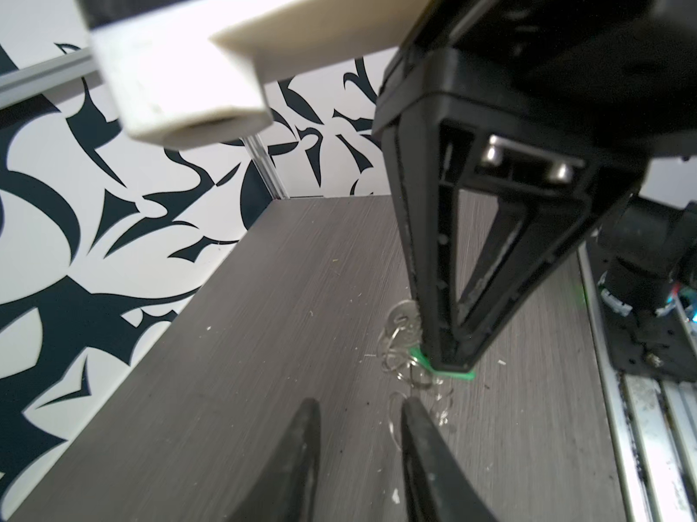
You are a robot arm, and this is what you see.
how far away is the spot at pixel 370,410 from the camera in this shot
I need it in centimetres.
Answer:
37.4 cm
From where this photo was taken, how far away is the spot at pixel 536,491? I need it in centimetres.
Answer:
27.6 cm
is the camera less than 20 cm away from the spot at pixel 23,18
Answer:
No
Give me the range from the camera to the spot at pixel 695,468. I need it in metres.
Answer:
0.250 m
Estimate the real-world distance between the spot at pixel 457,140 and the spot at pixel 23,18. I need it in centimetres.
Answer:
69.5 cm
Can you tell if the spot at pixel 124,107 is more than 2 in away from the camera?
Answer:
Yes
